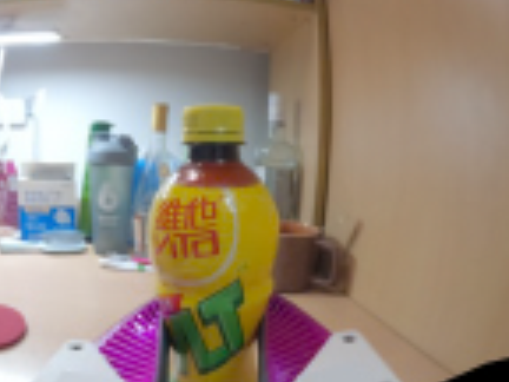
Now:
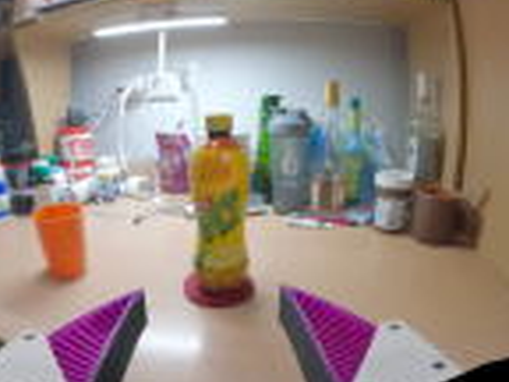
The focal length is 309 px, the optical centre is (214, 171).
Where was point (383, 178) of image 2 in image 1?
hidden
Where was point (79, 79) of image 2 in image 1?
out of view
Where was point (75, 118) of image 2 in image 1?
out of view
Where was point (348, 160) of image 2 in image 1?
hidden
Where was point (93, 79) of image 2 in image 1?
out of view
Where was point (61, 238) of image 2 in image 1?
out of view
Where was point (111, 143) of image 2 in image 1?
out of view
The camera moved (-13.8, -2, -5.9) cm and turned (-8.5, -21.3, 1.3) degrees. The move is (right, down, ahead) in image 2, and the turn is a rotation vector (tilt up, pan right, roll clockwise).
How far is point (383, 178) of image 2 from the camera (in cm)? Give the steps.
Same point in image 1: hidden, so can't triangulate
Estimated depth ≈ 51.2 cm
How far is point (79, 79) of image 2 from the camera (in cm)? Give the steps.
Same point in image 1: out of view, so can't triangulate
Estimated depth ≈ 97.9 cm
